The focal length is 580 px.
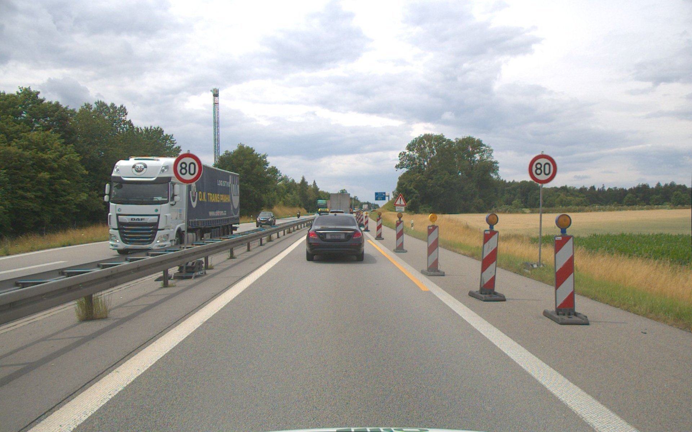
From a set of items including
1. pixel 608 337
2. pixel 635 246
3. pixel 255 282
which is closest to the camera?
pixel 608 337

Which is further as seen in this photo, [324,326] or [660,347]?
[324,326]

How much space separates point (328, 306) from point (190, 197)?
18645 millimetres

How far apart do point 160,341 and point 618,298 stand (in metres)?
7.57

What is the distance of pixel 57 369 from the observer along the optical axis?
19.1ft

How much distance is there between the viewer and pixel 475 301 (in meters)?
10.3

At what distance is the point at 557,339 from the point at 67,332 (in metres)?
6.61

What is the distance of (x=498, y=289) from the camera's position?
11.8 meters

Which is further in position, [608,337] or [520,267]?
[520,267]

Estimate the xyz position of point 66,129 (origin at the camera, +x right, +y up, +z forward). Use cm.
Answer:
(-3508, 971, 7166)

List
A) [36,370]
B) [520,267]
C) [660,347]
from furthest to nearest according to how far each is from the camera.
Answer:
1. [520,267]
2. [660,347]
3. [36,370]

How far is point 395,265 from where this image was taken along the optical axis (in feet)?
55.9

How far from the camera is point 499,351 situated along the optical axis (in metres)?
6.44

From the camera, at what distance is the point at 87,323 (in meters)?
8.76

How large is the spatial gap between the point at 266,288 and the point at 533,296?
511 cm

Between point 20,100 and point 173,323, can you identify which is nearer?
point 173,323

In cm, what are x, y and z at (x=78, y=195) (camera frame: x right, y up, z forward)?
(-3046, 181, 6474)

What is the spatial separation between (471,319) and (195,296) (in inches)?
208

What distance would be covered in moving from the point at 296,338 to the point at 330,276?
276 inches

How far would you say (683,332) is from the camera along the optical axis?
7478 mm

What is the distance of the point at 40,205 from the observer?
192 ft

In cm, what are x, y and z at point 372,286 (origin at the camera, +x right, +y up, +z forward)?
(43, -147, 1223)

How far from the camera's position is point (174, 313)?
897cm
